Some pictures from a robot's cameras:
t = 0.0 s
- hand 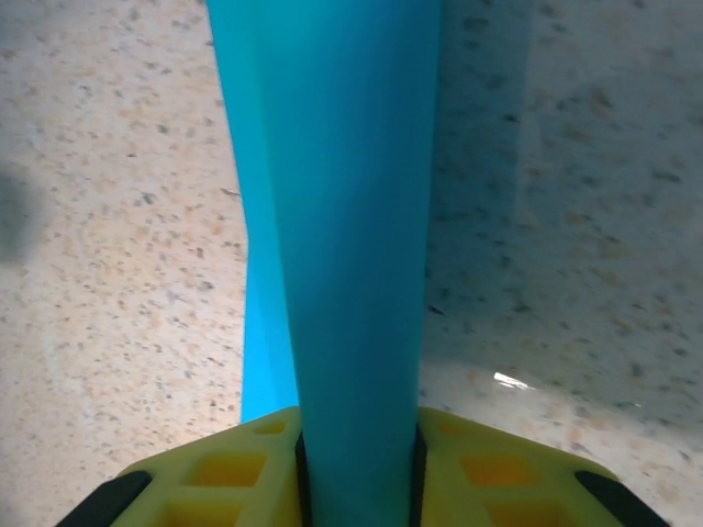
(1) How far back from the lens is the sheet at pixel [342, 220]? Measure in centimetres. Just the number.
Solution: 5.4
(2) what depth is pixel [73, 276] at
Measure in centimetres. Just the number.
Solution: 19.0
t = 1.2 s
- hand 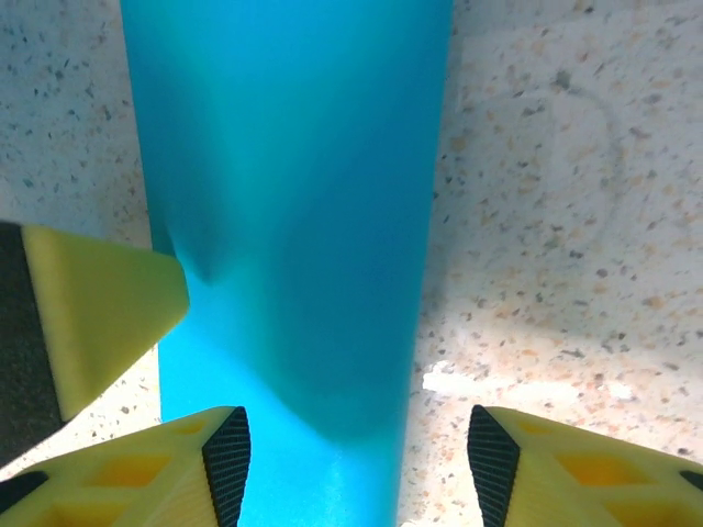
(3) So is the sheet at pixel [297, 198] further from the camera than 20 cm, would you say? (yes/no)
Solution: no
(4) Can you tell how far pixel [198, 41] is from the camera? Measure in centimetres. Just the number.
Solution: 11.4
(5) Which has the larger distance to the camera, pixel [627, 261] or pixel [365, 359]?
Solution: pixel [365, 359]
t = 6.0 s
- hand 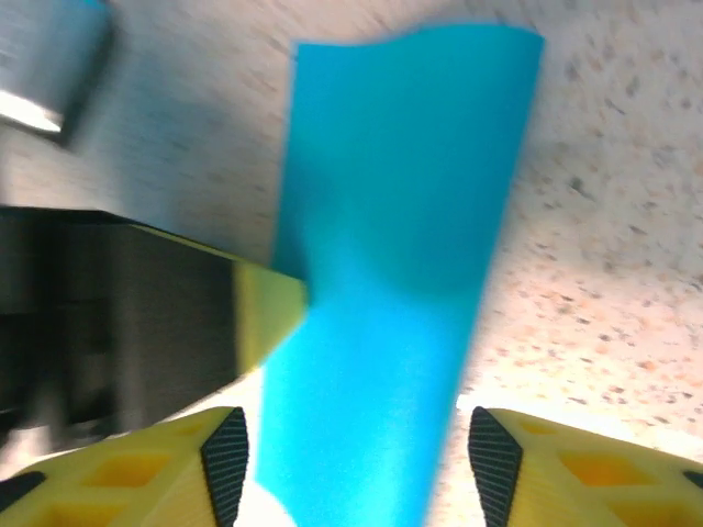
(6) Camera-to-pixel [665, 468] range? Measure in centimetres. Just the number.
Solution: 6.2
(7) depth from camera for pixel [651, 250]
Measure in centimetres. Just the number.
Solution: 12.1
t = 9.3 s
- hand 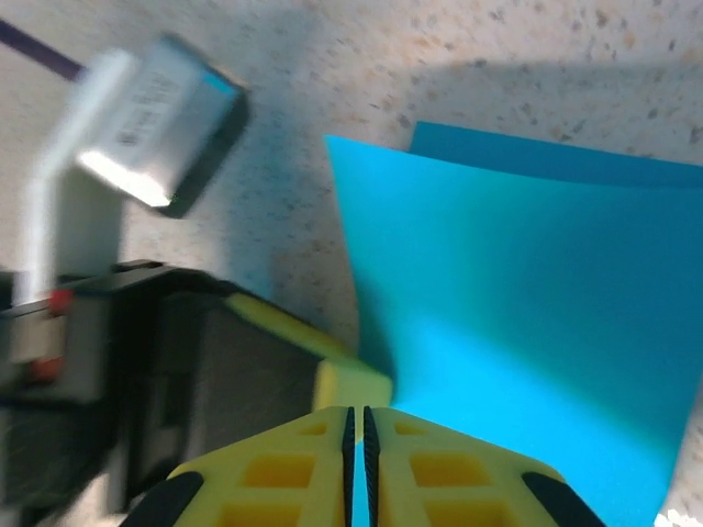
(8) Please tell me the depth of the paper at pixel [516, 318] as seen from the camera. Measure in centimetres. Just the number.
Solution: 12.1
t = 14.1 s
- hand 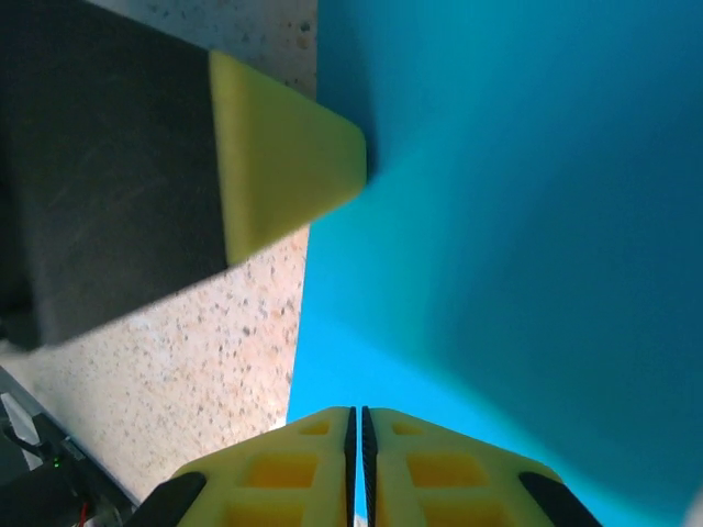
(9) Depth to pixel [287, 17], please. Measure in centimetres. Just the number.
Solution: 10.3
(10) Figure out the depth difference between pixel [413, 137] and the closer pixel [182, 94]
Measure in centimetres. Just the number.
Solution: 2.6
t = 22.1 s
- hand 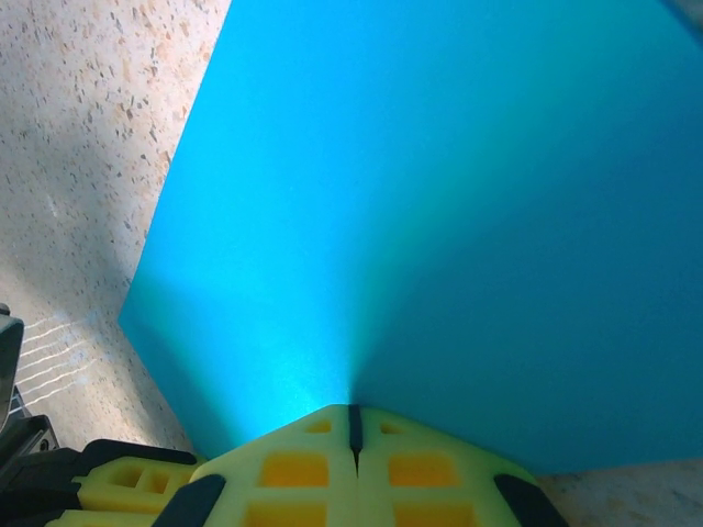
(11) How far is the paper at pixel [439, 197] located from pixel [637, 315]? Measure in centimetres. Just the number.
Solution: 2.9
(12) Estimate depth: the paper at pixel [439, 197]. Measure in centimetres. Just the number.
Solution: 6.3
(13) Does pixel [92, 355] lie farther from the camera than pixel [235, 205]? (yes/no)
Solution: yes
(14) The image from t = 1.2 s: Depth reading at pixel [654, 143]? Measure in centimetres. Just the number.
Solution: 9.7
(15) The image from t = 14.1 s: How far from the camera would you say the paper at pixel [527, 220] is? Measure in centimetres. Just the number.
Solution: 8.2
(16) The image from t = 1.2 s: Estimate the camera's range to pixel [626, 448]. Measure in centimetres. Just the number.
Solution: 6.9
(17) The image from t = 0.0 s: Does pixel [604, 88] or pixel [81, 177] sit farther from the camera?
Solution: pixel [81, 177]
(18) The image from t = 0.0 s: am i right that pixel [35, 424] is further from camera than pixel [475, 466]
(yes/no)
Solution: yes
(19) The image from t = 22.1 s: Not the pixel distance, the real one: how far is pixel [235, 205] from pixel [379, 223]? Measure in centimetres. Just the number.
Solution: 4.1
